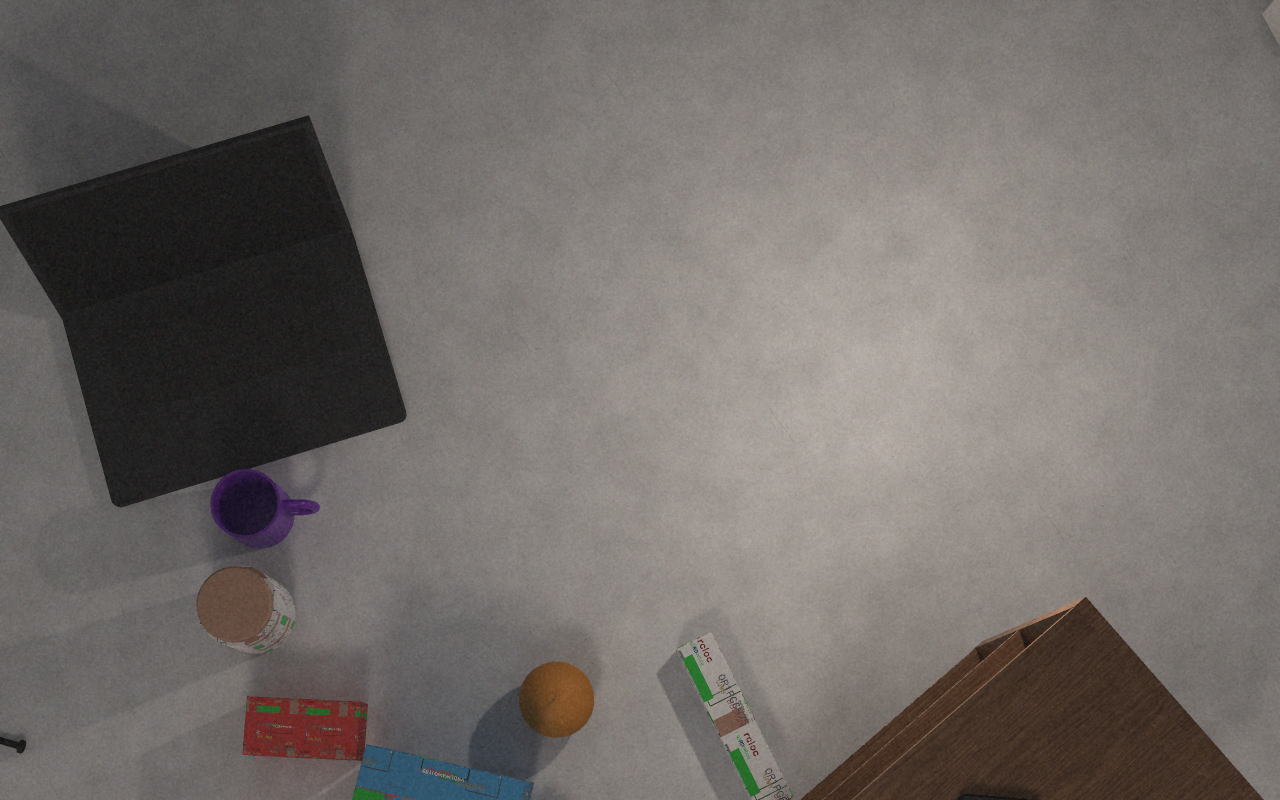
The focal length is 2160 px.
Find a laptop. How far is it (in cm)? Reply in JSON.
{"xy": [212, 309], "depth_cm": 251.1}
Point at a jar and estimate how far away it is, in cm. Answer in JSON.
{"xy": [245, 609], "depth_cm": 230.7}
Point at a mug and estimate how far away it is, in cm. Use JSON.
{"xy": [256, 508], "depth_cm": 247.7}
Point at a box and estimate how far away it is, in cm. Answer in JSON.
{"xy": [733, 720], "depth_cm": 240.3}
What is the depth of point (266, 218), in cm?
246.1
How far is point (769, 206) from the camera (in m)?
2.550
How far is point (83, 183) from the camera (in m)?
2.331
